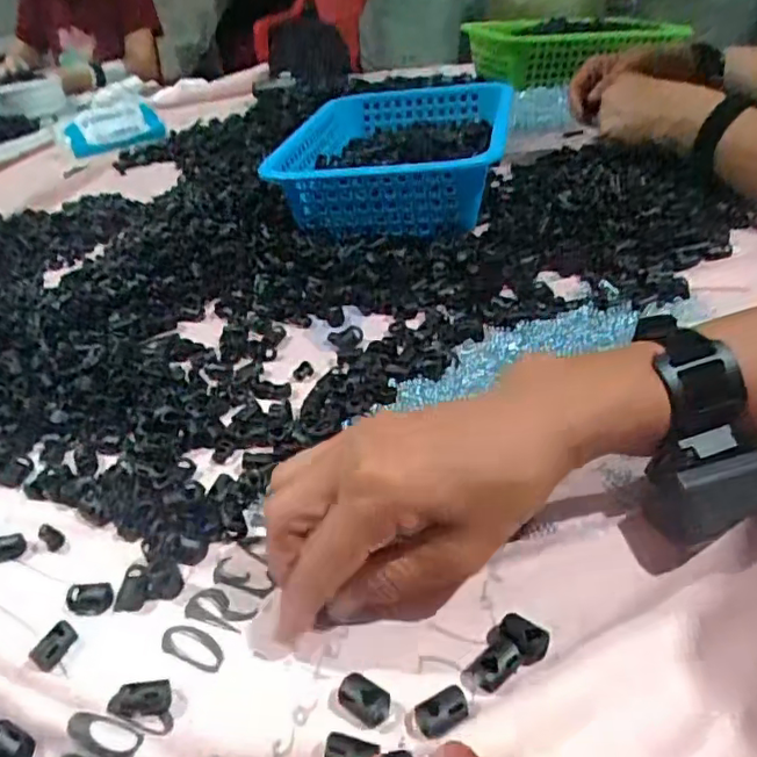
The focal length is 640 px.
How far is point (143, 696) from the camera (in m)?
0.27
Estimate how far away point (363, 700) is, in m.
0.26
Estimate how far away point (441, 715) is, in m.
0.25
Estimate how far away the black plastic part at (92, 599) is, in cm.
31.5
